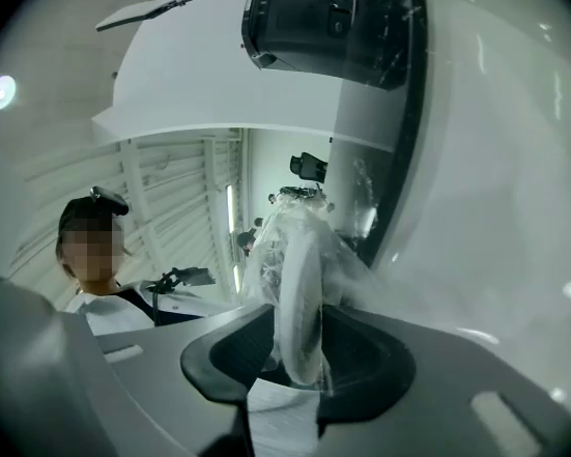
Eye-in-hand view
> What's the z-distance of the spot at 224,179 from the camera, in meters? Tell me briefly.
Around 3.58 m.
> Give me the depth of the spot at 193,234. (in meters) Tell me briefly.
2.83 m, roughly.
> What's the camera depth reading for the spot at 243,181, in meters? Tell me briefly.
It's 4.12 m away.
> Can you tell if the spot at 217,221 is closer to the camera than the spot at 155,266?
No
> Tell me the distance between the spot at 226,280 and the spot at 224,179. (in meters) Tell me briefly.
About 2.76 m, straight-line.
> How far would I have to move to get from the spot at 155,266 to the spot at 217,221 in a straight line, in meters? Tell me briefly.
The distance is about 1.66 m.
